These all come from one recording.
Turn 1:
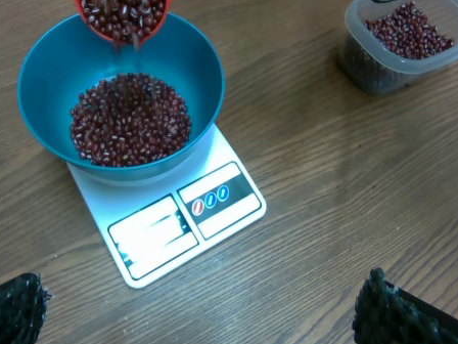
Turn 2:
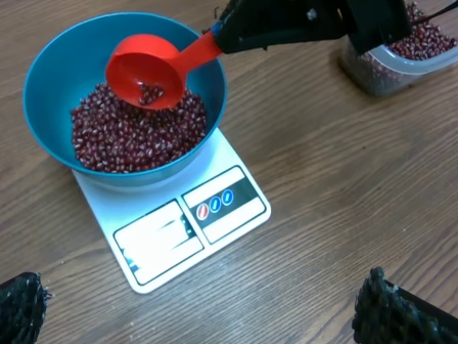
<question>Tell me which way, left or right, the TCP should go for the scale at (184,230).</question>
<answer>left</answer>
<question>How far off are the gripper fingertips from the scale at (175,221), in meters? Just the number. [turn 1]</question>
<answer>0.220</answer>
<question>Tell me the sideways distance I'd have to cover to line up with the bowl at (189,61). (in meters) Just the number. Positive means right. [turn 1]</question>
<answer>-0.017</answer>
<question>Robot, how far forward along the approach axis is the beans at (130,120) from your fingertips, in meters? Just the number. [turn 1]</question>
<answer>0.235</answer>
